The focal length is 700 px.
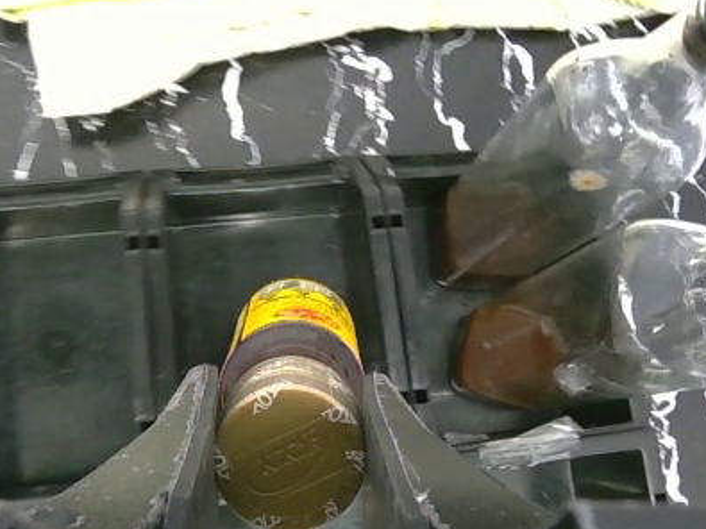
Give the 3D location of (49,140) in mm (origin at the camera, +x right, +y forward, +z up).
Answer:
(-186, 419, 76)

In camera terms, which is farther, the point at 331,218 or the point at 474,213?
the point at 331,218

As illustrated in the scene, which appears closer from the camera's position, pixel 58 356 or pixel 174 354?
pixel 174 354

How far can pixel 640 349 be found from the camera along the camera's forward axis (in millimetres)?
253

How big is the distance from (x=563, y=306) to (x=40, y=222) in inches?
10.97

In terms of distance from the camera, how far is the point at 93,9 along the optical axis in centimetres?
42.2

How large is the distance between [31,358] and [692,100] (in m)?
0.34

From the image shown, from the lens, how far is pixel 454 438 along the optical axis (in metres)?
0.38

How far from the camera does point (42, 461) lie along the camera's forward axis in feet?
1.22

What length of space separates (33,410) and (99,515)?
34.5cm

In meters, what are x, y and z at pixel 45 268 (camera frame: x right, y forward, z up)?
(-0.179, 0.397, -0.002)

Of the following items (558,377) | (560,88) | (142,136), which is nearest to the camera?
(560,88)

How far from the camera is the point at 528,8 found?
47.8 centimetres

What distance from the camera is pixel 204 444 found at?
101mm

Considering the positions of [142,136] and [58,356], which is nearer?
[58,356]

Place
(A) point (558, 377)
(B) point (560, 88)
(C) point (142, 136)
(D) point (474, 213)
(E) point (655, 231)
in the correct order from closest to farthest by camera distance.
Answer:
(E) point (655, 231), (B) point (560, 88), (A) point (558, 377), (D) point (474, 213), (C) point (142, 136)

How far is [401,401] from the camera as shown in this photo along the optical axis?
122mm

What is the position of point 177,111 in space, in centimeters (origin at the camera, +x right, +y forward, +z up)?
(-11.0, 43.7, 9.6)

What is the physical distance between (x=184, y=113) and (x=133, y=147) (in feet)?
0.13

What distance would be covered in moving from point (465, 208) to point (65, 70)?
0.810 ft

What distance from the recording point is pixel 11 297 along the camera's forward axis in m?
0.39

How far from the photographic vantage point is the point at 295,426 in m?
0.12

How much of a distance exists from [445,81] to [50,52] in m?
0.25
